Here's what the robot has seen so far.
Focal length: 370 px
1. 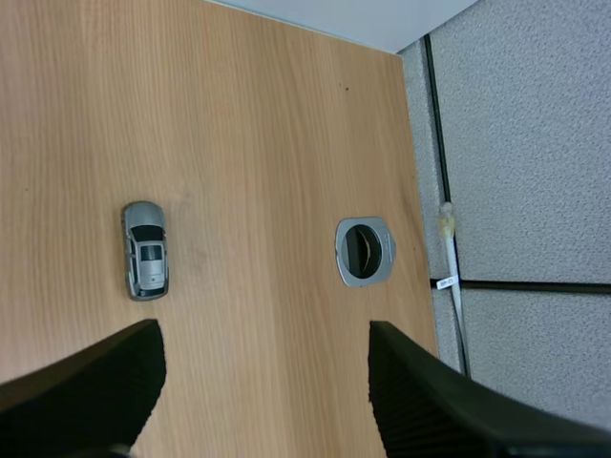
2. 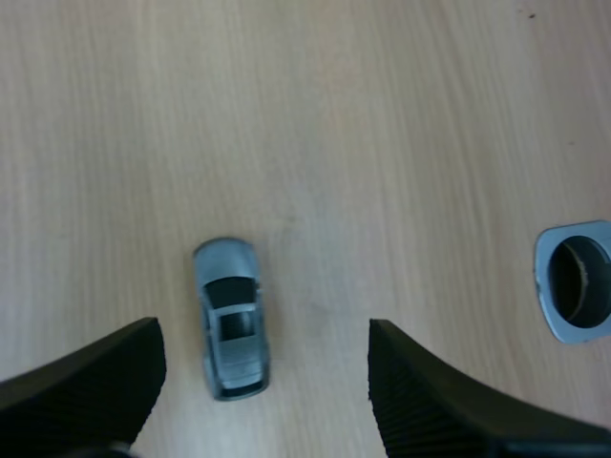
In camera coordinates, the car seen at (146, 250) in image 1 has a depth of ten inches.
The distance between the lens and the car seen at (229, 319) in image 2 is six inches.
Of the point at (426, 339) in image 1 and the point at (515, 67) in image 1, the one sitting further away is the point at (426, 339) in image 1.
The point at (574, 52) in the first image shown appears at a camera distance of twelve inches.
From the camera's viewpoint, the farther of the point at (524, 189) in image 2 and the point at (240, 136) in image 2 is the point at (524, 189) in image 2.
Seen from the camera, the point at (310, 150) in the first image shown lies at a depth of fourteen inches.
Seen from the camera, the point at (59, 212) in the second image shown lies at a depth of six inches.
